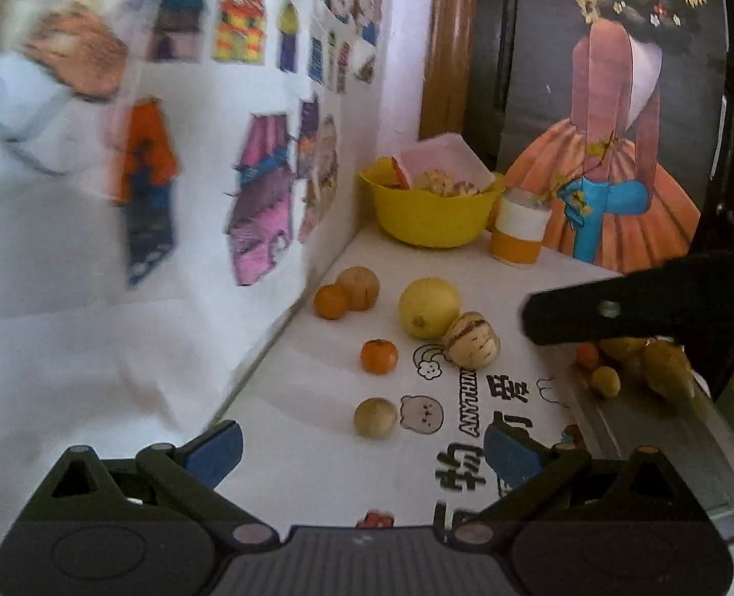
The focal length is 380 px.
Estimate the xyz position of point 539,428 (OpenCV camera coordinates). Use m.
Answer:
(0.133, 0.098, 0.256)

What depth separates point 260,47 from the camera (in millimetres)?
177

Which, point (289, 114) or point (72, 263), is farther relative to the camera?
point (289, 114)

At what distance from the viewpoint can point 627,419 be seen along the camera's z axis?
0.266 m

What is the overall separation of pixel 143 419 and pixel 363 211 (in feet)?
1.617

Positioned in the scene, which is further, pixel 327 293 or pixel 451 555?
pixel 327 293

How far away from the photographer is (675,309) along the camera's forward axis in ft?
0.240

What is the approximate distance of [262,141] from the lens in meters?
0.213

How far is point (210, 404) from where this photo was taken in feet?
0.728

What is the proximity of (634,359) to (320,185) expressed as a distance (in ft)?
1.184

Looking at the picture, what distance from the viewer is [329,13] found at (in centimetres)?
27.3

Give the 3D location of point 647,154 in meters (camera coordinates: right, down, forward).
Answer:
(0.681, -0.370, 0.685)

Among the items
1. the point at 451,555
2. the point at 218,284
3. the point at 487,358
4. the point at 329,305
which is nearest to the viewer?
the point at 451,555

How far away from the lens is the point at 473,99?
2.467 ft

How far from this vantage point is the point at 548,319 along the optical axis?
11.9 centimetres

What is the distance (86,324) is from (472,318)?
26.9cm

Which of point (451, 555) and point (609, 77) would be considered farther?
point (609, 77)

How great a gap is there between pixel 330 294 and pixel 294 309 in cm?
3.9

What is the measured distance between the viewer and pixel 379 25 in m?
0.462

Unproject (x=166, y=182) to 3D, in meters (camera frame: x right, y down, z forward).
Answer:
(-0.091, -0.054, 0.149)

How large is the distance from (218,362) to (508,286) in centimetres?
38.8

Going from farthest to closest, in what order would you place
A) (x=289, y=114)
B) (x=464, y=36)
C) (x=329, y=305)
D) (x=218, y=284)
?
(x=464, y=36)
(x=329, y=305)
(x=289, y=114)
(x=218, y=284)

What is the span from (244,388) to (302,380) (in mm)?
46
